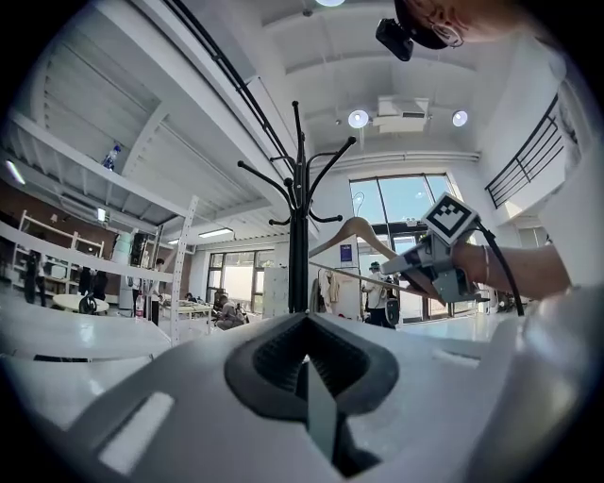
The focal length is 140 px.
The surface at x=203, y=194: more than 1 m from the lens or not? yes
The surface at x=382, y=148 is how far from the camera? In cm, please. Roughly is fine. It's 341 cm away.
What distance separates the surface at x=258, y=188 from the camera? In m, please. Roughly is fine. Somewhere near 1.68 m.
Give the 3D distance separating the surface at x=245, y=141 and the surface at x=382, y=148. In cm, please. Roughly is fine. Just about 401 cm.
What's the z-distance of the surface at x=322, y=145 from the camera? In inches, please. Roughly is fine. Maybe 164 in.
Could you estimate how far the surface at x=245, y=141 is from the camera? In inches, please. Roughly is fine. The surface at x=245, y=141 sits about 46 in away.
